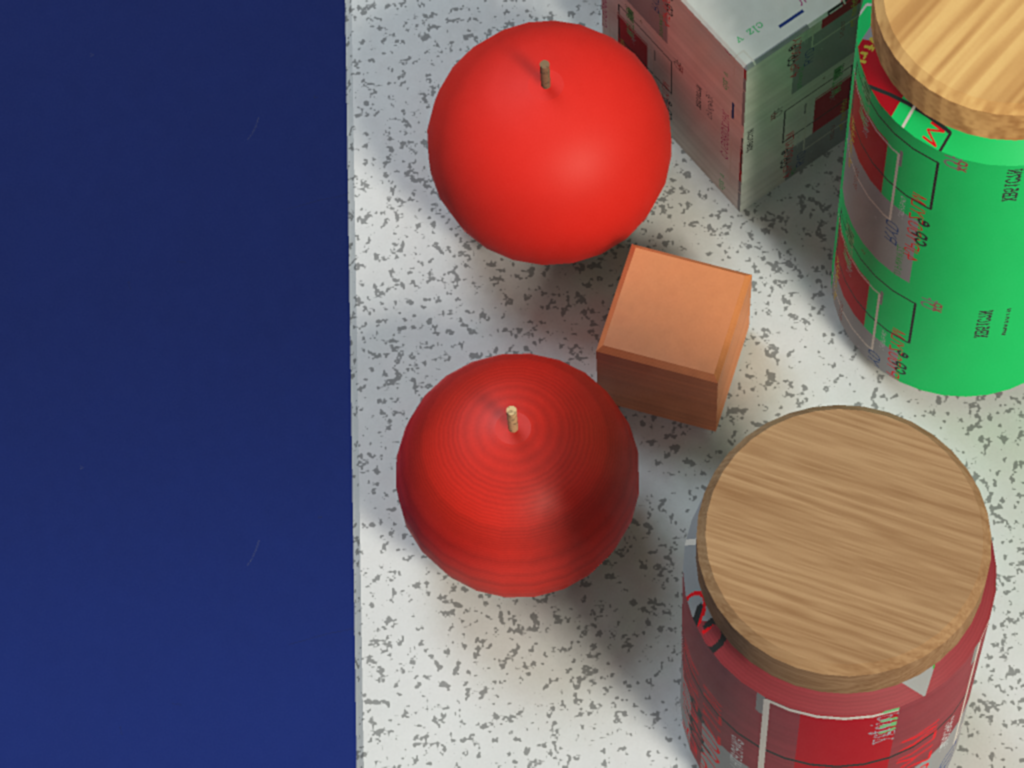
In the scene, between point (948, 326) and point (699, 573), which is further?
point (948, 326)

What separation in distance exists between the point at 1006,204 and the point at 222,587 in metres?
0.927

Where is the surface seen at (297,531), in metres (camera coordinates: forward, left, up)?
(1.625, 0.110, -0.076)

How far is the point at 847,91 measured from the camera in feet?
2.782

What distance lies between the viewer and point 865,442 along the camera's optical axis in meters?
0.708

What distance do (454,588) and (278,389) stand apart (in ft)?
2.786

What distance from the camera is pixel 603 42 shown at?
32.62 inches

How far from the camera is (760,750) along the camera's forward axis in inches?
29.00

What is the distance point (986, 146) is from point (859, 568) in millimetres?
103

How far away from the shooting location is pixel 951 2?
2.351 ft

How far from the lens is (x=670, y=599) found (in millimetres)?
816

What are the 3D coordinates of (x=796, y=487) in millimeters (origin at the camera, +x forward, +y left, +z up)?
(704, -63, -23)

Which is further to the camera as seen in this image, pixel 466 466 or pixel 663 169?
pixel 663 169

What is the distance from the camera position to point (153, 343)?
5.498 ft

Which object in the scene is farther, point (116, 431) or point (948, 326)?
point (116, 431)

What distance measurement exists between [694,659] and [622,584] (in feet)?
0.289

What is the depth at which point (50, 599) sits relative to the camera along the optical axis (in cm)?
161.5
